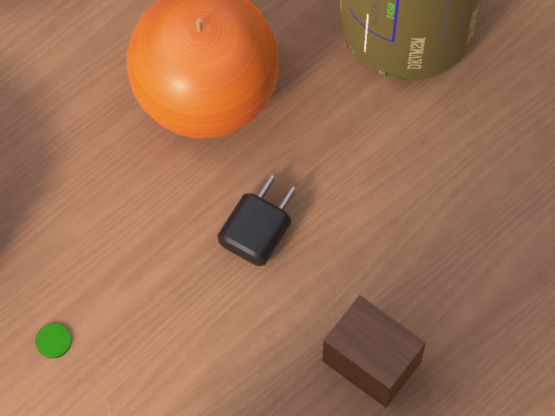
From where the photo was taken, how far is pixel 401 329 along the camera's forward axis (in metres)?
0.874

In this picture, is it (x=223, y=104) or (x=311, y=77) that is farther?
(x=311, y=77)

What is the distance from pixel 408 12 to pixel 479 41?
0.321 ft

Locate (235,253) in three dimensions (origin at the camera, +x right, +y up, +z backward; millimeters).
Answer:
(-22, -24, -924)

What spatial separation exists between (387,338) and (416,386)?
0.138 feet

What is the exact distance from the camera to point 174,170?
37.19 inches

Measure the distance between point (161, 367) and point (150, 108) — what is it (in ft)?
0.433

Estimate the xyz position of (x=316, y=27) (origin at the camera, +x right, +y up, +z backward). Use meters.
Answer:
(0.021, 0.099, -0.975)

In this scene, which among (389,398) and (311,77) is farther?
(311,77)

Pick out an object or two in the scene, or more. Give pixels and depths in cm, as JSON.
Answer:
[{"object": "charger", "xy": [256, 226], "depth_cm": 91.5}]

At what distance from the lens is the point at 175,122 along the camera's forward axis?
2.981 feet

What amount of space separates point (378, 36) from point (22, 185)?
0.204 m

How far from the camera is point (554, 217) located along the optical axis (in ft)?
3.061

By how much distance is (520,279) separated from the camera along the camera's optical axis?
0.921m

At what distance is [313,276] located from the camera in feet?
3.026

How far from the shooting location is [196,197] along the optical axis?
93.9cm

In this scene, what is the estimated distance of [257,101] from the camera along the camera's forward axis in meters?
0.911
